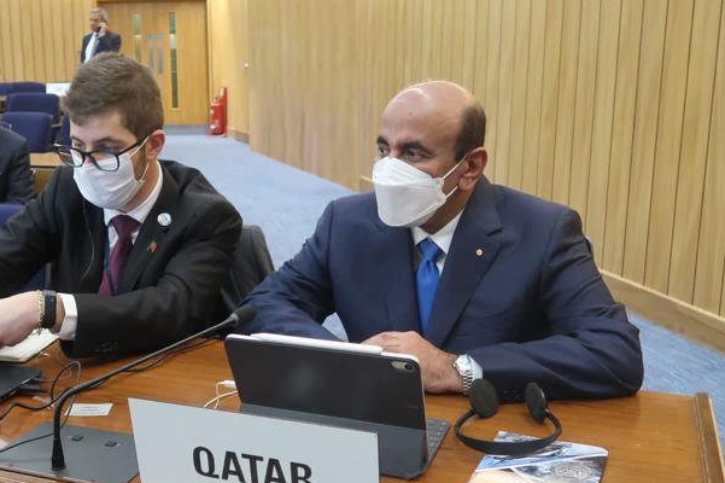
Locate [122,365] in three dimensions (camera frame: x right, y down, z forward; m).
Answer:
(-0.48, 0.25, 1.64)

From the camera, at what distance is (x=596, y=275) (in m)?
1.80

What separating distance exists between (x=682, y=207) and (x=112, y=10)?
12.0 metres

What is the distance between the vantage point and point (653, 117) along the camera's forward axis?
13.6 feet

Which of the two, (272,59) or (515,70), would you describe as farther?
(272,59)

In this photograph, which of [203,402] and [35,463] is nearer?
[35,463]

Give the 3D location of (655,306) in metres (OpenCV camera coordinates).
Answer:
(1.42, 0.32, 4.24)

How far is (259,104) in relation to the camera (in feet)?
38.4

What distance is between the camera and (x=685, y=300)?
13.3ft

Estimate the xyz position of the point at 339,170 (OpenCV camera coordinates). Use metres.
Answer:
(-0.24, -0.71, 8.60)

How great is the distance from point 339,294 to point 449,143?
1.41 ft

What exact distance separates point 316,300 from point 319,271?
0.07 metres

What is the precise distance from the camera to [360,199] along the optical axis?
1993 millimetres

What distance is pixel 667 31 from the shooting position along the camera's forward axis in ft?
13.2

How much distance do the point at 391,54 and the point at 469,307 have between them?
219 inches

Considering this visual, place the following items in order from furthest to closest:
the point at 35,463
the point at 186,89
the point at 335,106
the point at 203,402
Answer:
the point at 186,89 > the point at 335,106 > the point at 203,402 > the point at 35,463

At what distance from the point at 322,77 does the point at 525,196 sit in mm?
7300

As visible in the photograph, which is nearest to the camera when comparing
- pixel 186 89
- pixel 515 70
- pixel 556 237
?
pixel 556 237

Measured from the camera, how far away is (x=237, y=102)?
13.4 meters

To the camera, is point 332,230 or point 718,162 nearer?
point 332,230

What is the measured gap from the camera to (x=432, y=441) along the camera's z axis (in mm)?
1279

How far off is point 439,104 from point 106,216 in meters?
0.82

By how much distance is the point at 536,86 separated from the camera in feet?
16.5
